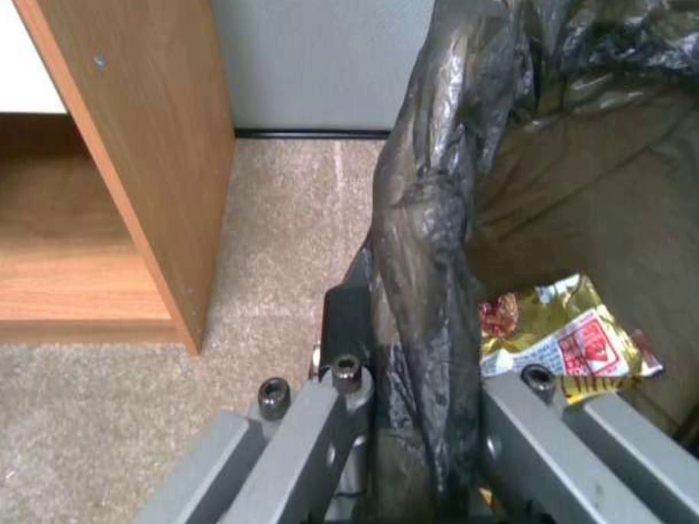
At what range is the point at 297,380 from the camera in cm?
49.8

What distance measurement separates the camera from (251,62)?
23.66 inches

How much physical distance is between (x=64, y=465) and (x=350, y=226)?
44.3cm

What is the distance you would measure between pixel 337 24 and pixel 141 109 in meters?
0.316

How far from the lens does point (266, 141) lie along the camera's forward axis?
0.701 m

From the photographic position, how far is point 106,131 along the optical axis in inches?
11.94

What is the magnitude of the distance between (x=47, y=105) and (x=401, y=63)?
0.478 metres

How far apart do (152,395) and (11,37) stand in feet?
1.111

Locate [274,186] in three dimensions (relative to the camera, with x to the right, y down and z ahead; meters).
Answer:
(-0.129, -0.099, 0.651)

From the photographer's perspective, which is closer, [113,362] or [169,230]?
[169,230]

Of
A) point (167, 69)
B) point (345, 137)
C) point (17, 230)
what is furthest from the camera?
point (345, 137)

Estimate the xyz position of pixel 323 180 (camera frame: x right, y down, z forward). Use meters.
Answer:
(-0.045, -0.107, 0.660)

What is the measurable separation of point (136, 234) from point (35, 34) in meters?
0.151

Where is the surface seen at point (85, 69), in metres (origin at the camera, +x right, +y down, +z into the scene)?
(-0.195, -0.106, 0.275)

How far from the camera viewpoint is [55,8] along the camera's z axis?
0.246 metres

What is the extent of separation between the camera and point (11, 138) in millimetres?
572

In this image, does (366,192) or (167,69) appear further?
(366,192)

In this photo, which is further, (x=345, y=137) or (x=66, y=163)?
(x=345, y=137)

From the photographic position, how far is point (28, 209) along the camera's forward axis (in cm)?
51.5

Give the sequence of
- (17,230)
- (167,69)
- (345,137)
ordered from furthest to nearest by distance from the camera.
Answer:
(345,137), (17,230), (167,69)

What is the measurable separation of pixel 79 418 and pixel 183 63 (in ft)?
1.165

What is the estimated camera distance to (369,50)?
0.591 meters

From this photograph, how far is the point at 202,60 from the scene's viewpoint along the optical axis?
1.689 feet
